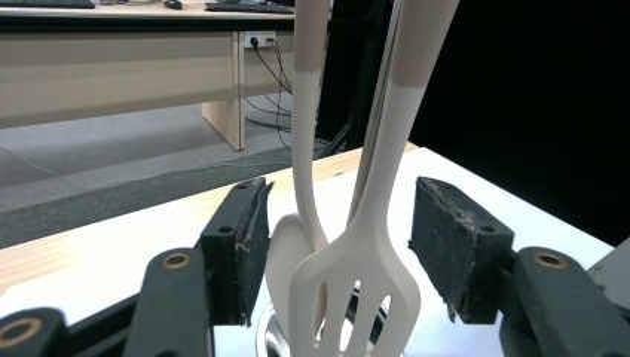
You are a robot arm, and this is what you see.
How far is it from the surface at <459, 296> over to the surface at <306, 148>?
It comes to 10.7 centimetres.
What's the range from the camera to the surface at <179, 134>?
It's roughly 205.4 centimetres from the lens.
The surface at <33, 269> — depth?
37.2 centimetres or so.
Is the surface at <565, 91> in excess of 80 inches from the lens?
no
